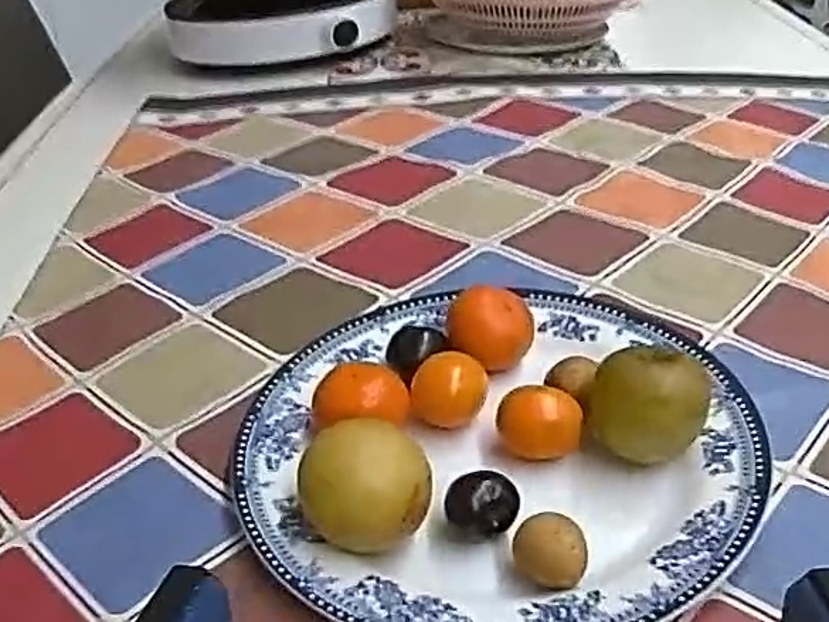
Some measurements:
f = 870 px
Would the horizontal pixel coordinate of the centre be smaller than that of the small brown fruit near (549,550)?
yes
To list the big green apple near (649,404) ahead of the big yellow pear near (364,483) when naming things across the image from one edge to the other, which edge, right or left, do you begin at?
right
To wedge a folded napkin into the gap between the big yellow pear near (364,483) and the small brown fruit near (549,550), which side of the small brown fruit near (549,550) should it go against, from the camera's view: right or left?
left
If the white cooker near (281,29) is the target, which direction of camera turn would correct the aim, right or left?
left
Drawing a vertical line through the white cooker near (281,29), how many of the big green apple near (649,404) and the white cooker near (281,29) lie strictly to its left in the picture: one or none?
none
